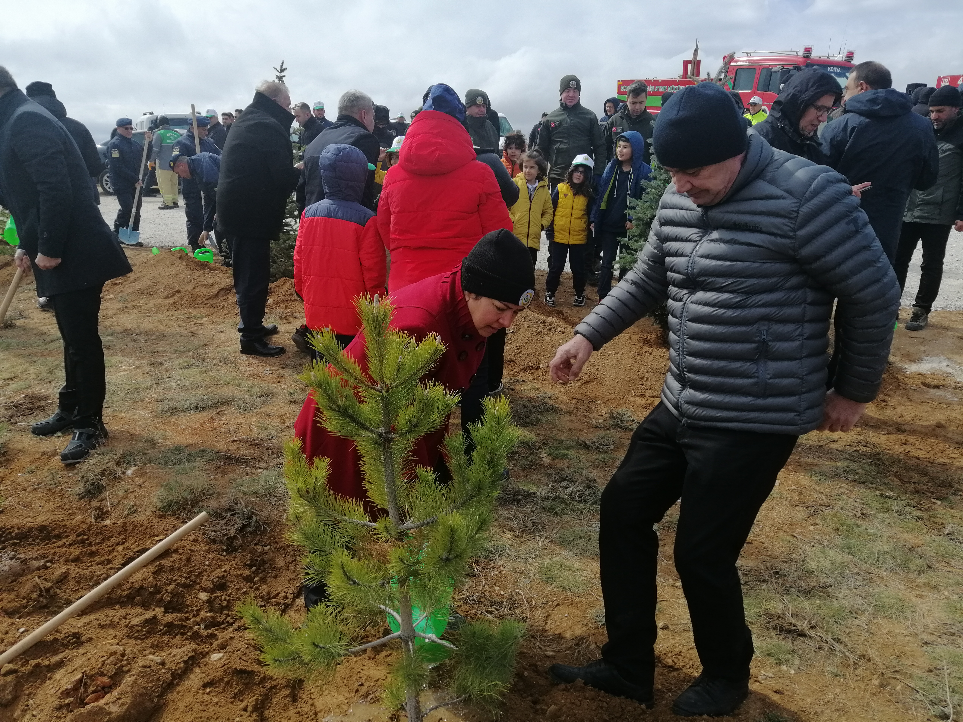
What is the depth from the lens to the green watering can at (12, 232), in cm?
566.8
